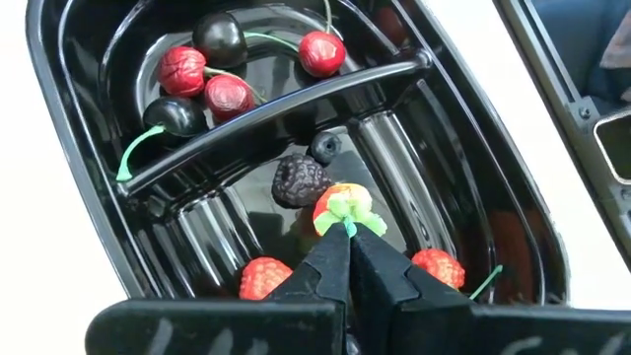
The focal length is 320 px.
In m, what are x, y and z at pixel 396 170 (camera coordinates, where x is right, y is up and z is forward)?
(0.045, 0.006, 0.183)

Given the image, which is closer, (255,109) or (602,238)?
(255,109)

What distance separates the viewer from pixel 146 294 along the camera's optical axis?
9.7 centimetres

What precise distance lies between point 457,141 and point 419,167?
0.094 feet

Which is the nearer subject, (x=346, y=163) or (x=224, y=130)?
(x=224, y=130)

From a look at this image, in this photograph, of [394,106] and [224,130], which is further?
[394,106]

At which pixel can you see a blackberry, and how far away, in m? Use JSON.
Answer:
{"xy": [300, 181], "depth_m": 0.150}

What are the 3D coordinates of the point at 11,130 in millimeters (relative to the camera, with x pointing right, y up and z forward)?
(-152, 25, 157)

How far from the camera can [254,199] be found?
0.535 feet

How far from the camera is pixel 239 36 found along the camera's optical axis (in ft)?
0.512

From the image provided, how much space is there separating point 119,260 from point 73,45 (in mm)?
84

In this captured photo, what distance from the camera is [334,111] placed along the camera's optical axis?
0.161 metres

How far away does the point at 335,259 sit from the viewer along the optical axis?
77 millimetres

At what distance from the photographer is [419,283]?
6.5 cm

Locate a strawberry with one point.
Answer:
(343, 205)

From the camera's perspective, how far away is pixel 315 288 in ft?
0.207

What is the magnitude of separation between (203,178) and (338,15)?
0.116m

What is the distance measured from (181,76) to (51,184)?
85 millimetres

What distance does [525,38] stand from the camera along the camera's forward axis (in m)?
0.227
